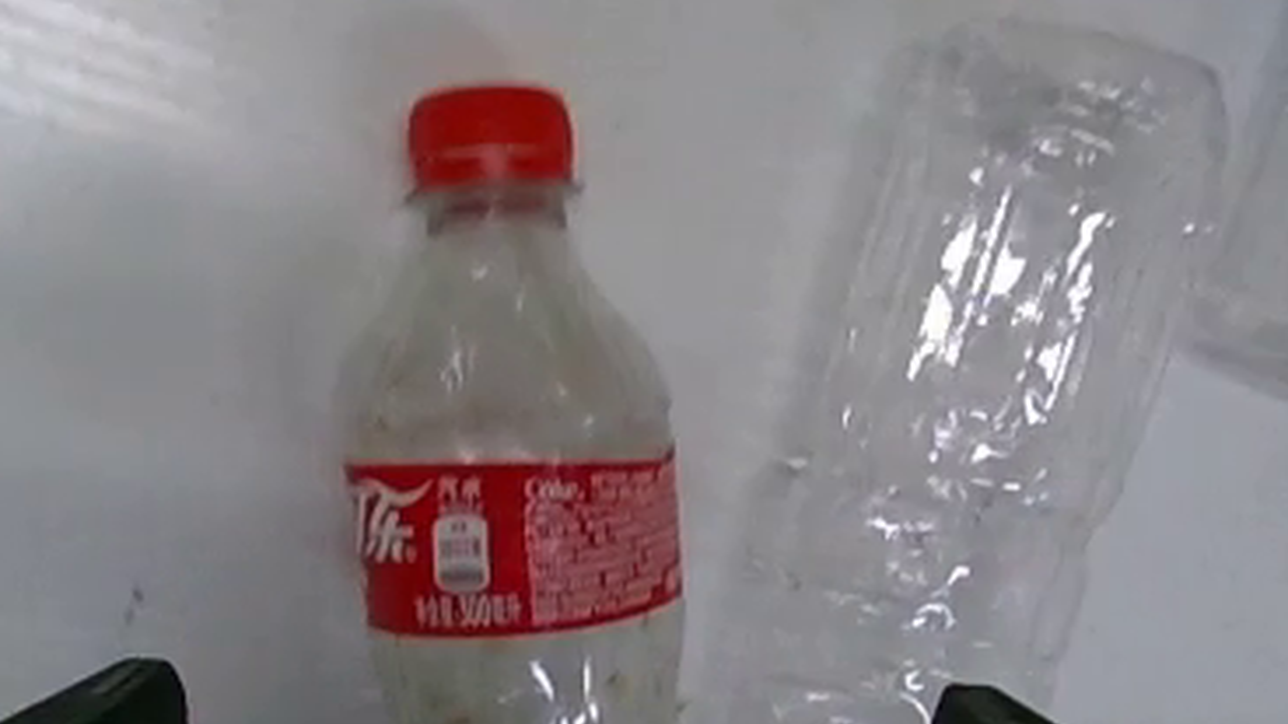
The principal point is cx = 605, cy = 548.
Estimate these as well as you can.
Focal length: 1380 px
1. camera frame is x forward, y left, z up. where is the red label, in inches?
[9.1, 0.8, 0.0]
